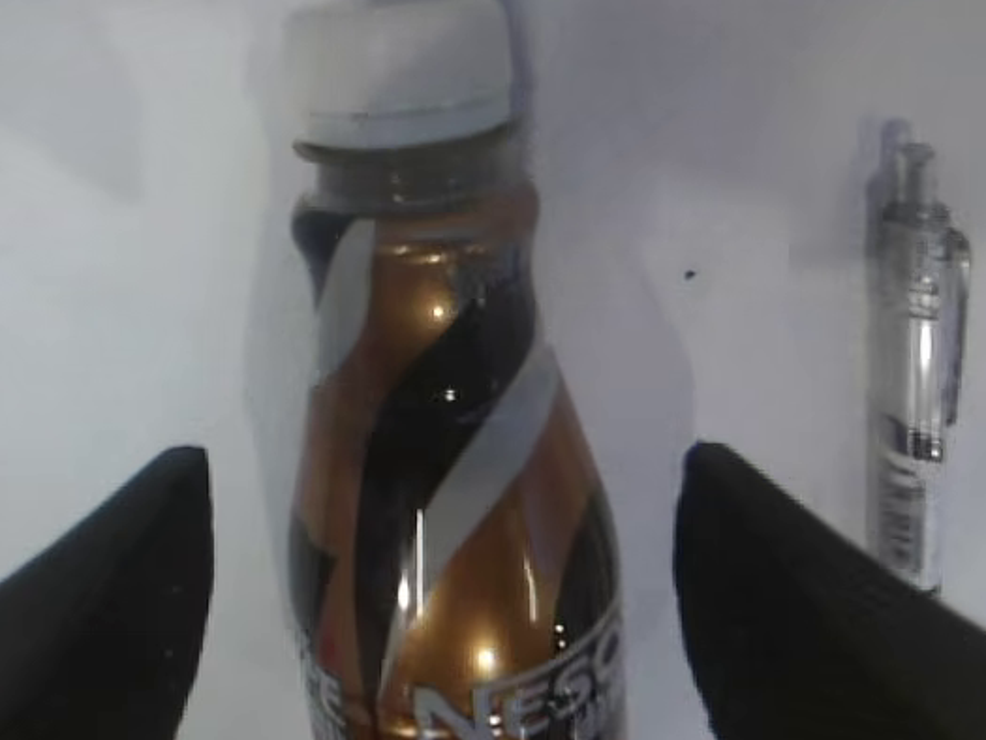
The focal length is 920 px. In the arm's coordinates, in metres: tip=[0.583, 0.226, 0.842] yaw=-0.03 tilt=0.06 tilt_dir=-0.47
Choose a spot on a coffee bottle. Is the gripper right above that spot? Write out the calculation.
Coffee bottle: pixel (436, 468)
Where the gripper would land: (441, 466)
Gap right in the picture: about -0.001 m
Gap up in the picture: about 0.000 m
Picture right, in the arm's axes = (cos(yaw), sin(yaw)) = (cos(-0.03), sin(-0.03)) = (1.000, -0.030)
Picture up, in the arm's axes = (-sin(yaw), cos(yaw)) = (0.030, 1.000)
Move = gap right * picture right + gap up * picture up = -0.001 * (1.000, -0.030) + 0.000 * (0.030, 1.000) = (-0.001, 0.000) m
Target = tip + move = (0.583, 0.226) + (-0.001, 0.000) = (0.582, 0.226) m
Length of the move = sqrt((-0.001)^2 + 0.000^2) = 0.001 m
Lined up (within 0.02 m)? 0.001 < 0.02, so yes
